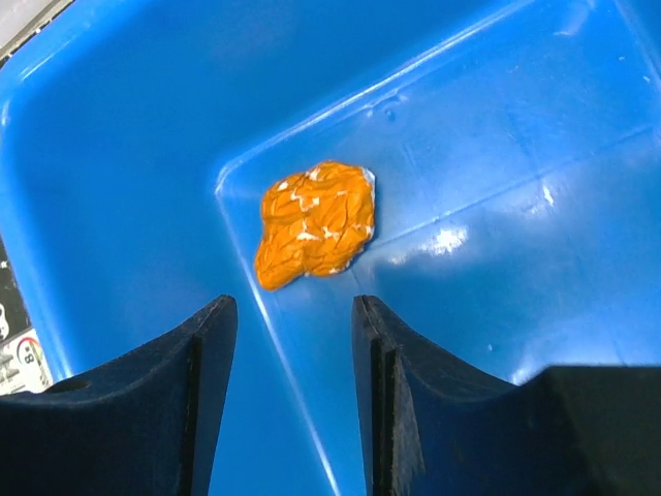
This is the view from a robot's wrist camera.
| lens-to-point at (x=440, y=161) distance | 245 mm |
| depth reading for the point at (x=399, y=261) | 252 mm |
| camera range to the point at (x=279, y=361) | 275 mm |
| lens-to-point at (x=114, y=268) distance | 204 mm |
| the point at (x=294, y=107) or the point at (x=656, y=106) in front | the point at (x=656, y=106) |
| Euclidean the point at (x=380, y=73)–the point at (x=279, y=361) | 179 mm |
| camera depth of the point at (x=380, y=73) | 252 mm |
